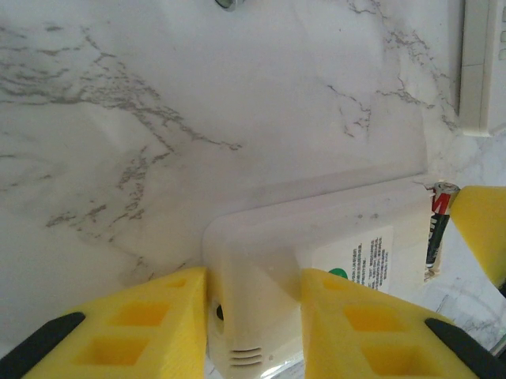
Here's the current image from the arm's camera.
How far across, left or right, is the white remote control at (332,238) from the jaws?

2.4 cm to the right, roughly.

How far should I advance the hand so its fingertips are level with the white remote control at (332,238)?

Looks like 0.8 cm.

